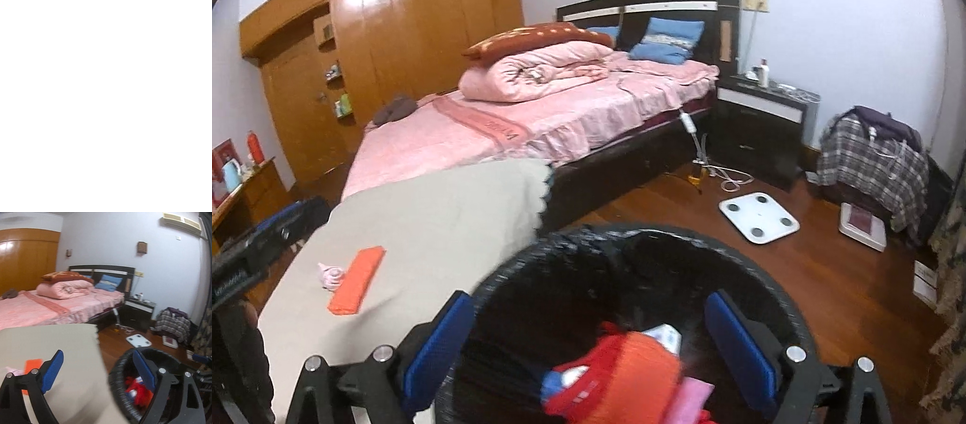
point (86, 283) z-depth - 1.4m
depth reading for point (119, 265) - 1.8m
farther from camera (the beige-covered worktop at (49, 339) vs the orange strip at (33, 364)) - The beige-covered worktop
